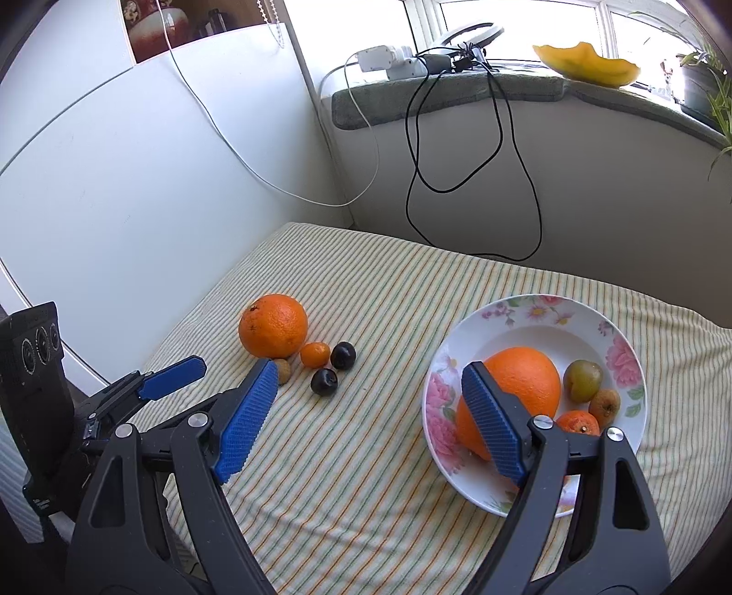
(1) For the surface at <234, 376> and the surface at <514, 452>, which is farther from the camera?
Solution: The surface at <234, 376>.
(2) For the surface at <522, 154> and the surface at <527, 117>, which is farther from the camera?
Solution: The surface at <522, 154>.
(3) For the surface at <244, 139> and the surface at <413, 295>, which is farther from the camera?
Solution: The surface at <244, 139>.
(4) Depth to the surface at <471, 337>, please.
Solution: Approximately 212 millimeters.
